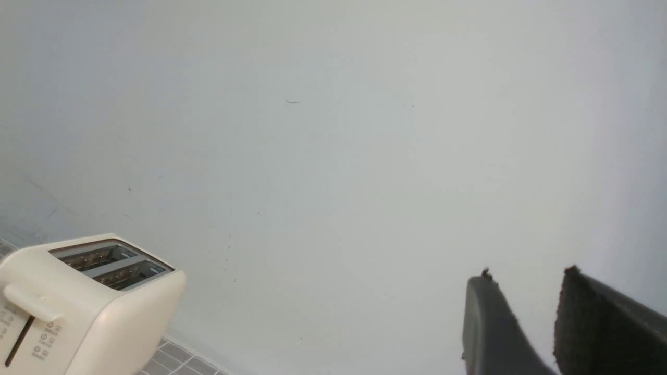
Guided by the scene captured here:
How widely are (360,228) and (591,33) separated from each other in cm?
46.8

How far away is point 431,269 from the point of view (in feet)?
2.54

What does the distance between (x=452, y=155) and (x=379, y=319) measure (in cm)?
29.5

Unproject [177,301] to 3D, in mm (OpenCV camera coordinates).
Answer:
(-218, 139, 624)

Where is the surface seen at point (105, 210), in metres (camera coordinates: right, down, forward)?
(-0.415, 0.026, 0.828)

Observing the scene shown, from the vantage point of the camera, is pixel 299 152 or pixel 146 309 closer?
pixel 146 309

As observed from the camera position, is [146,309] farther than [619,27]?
No

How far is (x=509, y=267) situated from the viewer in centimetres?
76.1

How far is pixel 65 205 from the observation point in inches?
32.87

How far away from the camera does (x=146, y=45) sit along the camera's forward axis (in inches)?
32.06

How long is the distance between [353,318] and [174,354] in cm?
28.9

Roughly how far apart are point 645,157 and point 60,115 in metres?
0.97

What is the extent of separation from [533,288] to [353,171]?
34.5 cm

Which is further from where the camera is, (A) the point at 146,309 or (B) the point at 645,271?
(B) the point at 645,271

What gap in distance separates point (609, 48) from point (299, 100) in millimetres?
488

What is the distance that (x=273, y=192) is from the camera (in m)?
0.80

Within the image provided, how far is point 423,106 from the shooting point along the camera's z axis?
2.504 ft

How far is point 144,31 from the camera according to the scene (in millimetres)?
815

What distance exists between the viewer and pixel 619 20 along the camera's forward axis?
72.4 centimetres

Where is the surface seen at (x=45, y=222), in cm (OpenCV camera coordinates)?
(-52.5, 4.7, 83.8)

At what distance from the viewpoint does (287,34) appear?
784 mm
